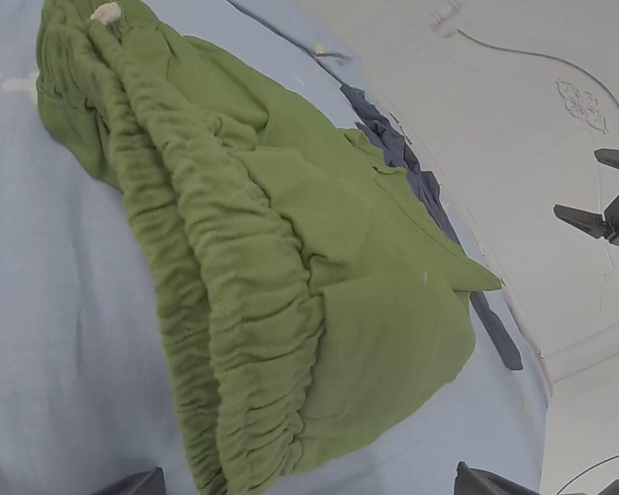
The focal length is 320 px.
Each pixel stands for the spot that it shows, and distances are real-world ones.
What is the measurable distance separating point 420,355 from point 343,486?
6.5 cm

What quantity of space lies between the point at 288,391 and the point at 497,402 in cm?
36.1

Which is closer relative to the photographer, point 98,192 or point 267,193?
point 267,193

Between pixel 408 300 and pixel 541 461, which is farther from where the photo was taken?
pixel 541 461

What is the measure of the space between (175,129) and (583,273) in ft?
3.31

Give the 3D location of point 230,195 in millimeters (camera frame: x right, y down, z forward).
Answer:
(-18, -13, 75)

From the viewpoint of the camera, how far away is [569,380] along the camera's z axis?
26.24 inches

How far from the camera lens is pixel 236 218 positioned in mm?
73

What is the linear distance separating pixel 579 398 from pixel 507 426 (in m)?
0.63

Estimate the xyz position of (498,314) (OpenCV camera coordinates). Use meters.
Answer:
(0.422, 0.132, 0.629)

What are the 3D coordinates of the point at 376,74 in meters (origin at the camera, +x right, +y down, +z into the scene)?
(0.284, -0.768, 1.342)

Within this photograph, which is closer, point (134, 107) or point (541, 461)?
point (134, 107)

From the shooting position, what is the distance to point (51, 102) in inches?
3.96

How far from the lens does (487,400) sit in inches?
11.42

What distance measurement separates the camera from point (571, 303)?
28.13 inches

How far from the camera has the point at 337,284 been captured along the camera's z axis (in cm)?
8.1

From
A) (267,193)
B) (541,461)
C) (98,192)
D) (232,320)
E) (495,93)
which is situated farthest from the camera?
(495,93)

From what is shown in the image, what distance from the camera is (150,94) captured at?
0.09m

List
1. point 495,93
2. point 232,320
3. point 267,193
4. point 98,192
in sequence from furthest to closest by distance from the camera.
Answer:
1. point 495,93
2. point 98,192
3. point 267,193
4. point 232,320

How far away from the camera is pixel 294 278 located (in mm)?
74

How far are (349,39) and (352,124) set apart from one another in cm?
125.6

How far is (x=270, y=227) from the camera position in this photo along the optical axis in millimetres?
77

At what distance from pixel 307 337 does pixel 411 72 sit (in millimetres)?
1425
